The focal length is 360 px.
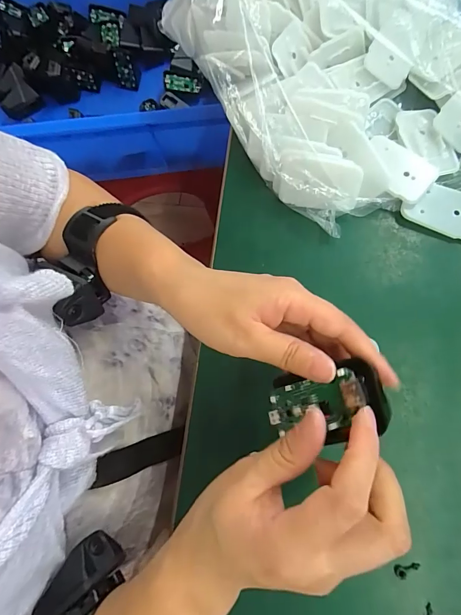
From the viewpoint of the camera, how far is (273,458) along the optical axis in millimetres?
195

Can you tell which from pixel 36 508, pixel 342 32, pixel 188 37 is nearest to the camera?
pixel 36 508

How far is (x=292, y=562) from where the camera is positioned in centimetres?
16.9

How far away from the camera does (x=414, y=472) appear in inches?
10.64

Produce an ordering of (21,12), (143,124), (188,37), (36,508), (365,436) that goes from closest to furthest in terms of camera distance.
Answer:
(365,436)
(36,508)
(188,37)
(143,124)
(21,12)

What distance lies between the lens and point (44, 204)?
285 mm

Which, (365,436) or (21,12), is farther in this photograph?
(21,12)

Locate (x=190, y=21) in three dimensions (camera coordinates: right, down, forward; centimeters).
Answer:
(-3.9, -28.6, 34.3)

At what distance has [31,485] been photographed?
0.222 metres

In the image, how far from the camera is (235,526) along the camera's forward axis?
0.189 meters

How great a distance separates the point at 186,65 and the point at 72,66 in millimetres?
202

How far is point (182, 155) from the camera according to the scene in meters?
0.574

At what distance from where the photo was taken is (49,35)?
629 millimetres

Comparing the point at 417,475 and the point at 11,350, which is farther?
the point at 417,475

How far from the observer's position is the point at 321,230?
310 mm

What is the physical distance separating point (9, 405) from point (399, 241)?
1.000ft

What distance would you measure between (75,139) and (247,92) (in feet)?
1.076

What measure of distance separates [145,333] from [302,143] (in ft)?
0.748

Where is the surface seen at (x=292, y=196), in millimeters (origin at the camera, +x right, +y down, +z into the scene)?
(55, -98, 307)

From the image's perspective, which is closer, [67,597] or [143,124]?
[67,597]

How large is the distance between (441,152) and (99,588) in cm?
42.9

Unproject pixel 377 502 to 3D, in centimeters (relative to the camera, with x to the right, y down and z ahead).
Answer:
(7.3, 9.4, 17.9)

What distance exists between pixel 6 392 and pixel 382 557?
20.6cm
